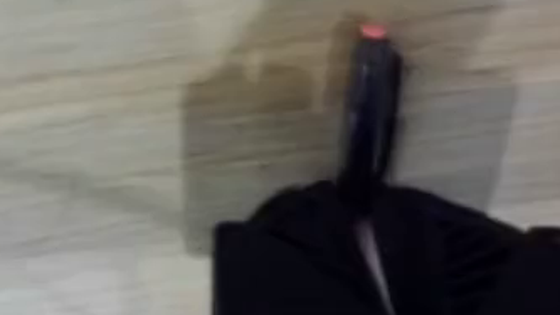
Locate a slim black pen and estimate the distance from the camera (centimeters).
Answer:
[367, 96], 19.5 centimeters

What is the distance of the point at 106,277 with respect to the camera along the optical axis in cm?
21.4

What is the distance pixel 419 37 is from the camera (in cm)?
18.7

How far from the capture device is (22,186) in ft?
0.63

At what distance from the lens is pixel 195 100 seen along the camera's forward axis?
0.19 metres

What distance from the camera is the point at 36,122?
7.14 inches

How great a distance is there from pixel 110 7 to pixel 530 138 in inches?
5.52

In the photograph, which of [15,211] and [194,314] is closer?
[15,211]

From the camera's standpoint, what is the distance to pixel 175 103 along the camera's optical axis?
0.18m

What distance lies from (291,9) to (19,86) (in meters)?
0.08

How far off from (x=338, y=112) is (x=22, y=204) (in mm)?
107

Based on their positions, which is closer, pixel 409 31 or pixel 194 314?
pixel 409 31

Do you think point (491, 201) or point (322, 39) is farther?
point (491, 201)

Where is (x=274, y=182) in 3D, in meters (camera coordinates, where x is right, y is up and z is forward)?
(-0.002, -0.008, 0.204)

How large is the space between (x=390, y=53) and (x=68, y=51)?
9.3 centimetres

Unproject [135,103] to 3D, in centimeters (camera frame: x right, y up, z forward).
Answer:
(-4.4, 1.6, 18.3)

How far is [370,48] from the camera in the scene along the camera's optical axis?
0.18m

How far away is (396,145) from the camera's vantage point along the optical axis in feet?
0.66
